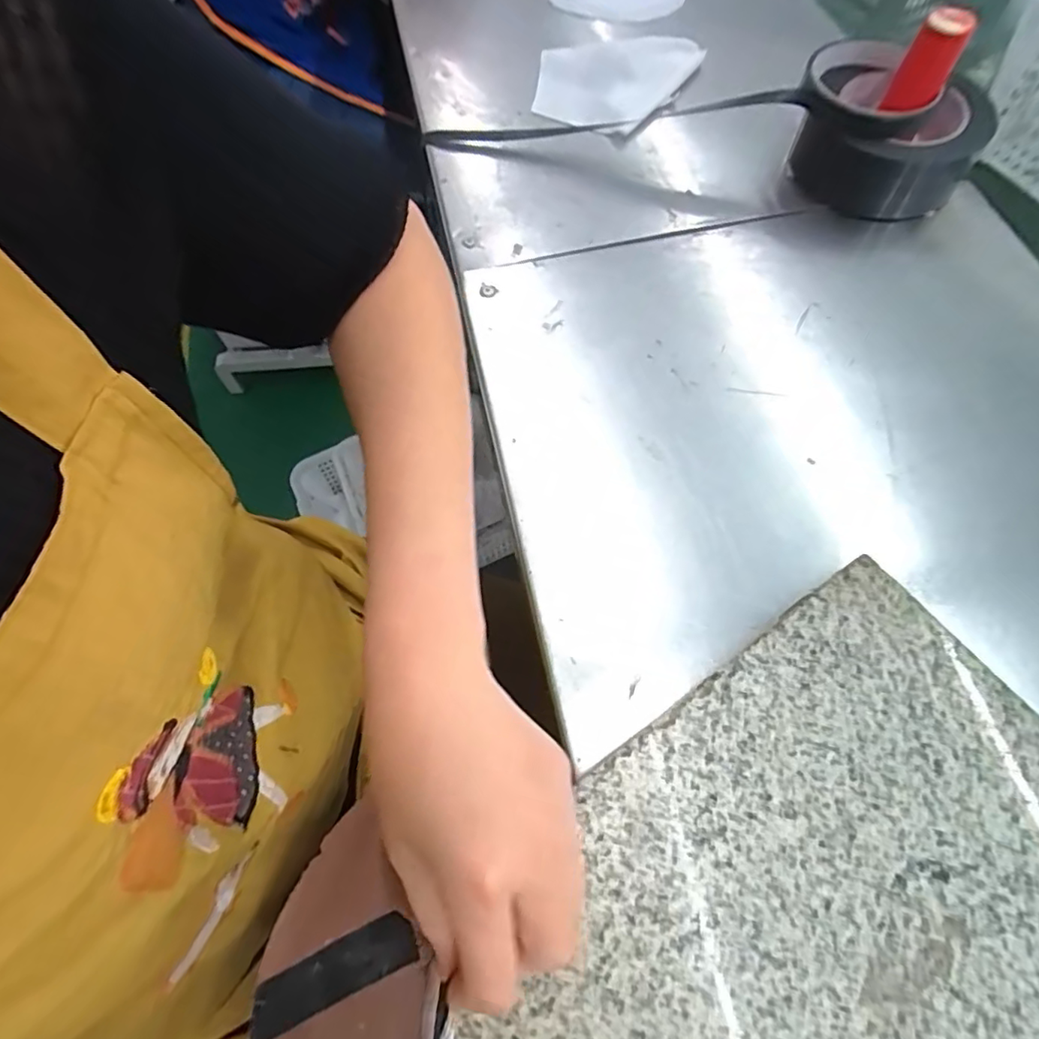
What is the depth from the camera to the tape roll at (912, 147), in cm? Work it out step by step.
Edges: (799, 131), (996, 131)
Real span across the line of sight ≈ 14.8 cm
Span in pixels = 996 − 799 = 197 px
Focal length ≈ 570 px
Depth = focal length × real span / span in pixels = 570 × 14.8 / 197 = 42.8 cm
